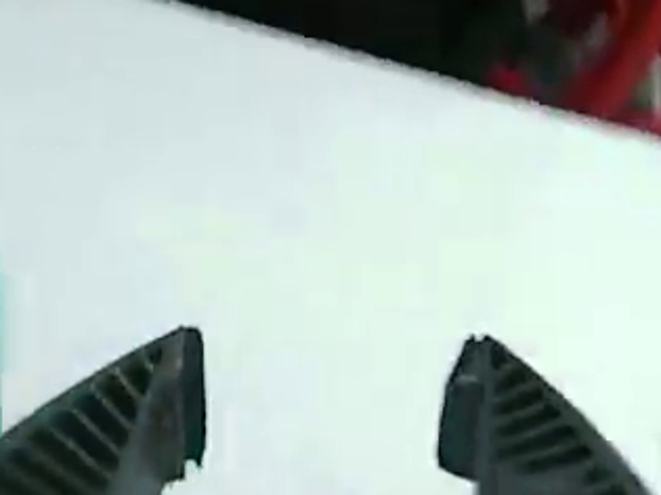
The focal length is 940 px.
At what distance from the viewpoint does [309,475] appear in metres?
0.364

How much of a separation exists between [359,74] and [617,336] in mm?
175

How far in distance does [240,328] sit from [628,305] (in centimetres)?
18.1

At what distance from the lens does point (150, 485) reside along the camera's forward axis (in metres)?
0.115

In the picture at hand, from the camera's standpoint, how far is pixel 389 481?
371mm

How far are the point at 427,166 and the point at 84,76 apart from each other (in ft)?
0.553

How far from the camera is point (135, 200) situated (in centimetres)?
40.8

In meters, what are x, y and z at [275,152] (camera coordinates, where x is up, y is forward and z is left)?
(0.045, 0.441, 0.026)

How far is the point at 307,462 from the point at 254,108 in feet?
0.570

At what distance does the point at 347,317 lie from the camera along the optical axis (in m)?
0.402

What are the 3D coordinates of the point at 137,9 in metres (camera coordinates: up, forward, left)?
(0.120, 0.467, 0.097)

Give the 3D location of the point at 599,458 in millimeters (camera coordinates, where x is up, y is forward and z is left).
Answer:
(-23, 107, -29)

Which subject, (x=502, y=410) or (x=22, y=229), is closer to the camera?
(x=502, y=410)

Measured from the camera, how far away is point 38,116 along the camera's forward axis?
1.375 feet

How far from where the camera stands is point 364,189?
0.441 meters

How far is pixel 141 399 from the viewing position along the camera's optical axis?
11.6cm

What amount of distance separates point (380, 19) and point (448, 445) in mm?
712

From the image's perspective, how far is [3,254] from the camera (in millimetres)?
379

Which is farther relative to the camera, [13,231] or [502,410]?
[13,231]

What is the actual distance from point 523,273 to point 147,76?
198mm

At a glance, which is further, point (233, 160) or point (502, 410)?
point (233, 160)
